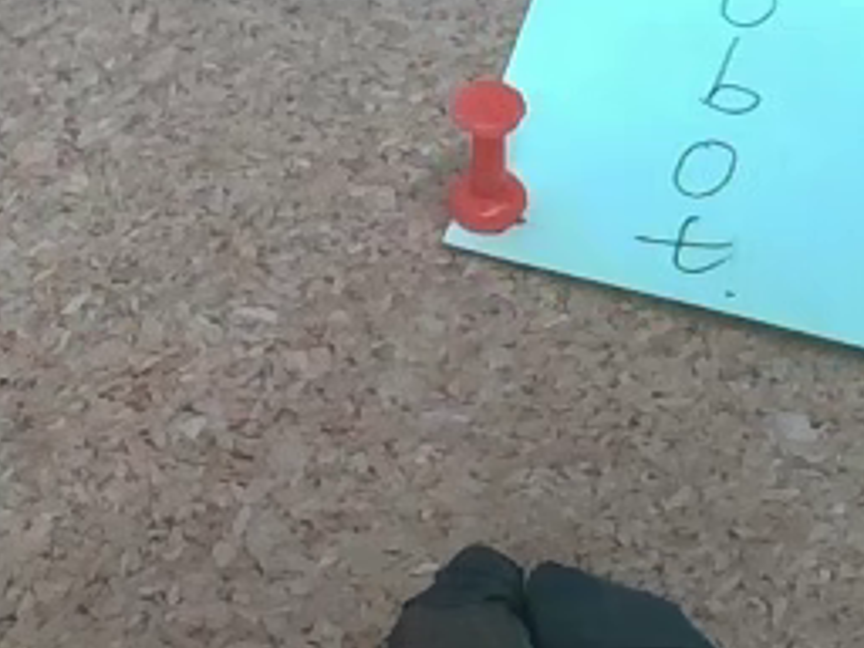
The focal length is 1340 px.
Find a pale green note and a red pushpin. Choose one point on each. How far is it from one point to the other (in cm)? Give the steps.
Pale green note: at (750, 69), depth ≈ 14.4 cm
Red pushpin: at (487, 197), depth ≈ 12.7 cm
Offset in the image plane ≈ 3.5 cm
Depth offset = 14.4 - 12.7 = 1.7 cm
Distance = sqrt(offset in the image plane^2 + depth offset^2) = sqrt(3.5^2 + 1.7^2) = 3.9 cm
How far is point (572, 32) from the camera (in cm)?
14.4
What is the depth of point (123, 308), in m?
0.119
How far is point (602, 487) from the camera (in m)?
0.115
